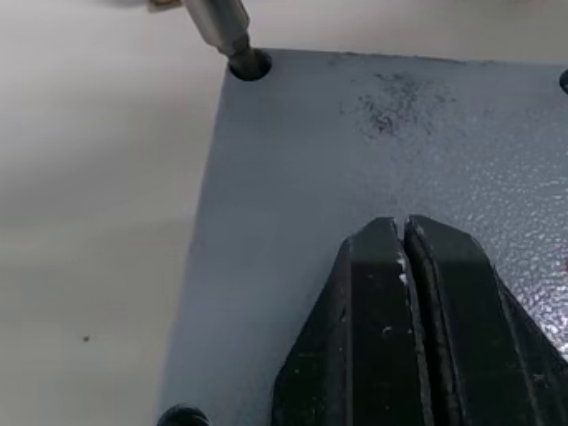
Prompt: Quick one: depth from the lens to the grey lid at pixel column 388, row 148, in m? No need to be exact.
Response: 0.11 m

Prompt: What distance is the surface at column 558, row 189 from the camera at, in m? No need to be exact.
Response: 0.10 m

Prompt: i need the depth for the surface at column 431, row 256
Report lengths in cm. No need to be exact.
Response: 9 cm

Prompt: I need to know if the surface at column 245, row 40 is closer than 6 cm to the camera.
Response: no

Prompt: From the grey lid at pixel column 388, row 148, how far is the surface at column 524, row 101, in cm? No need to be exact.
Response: 3 cm

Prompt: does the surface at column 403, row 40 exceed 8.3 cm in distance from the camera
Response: yes

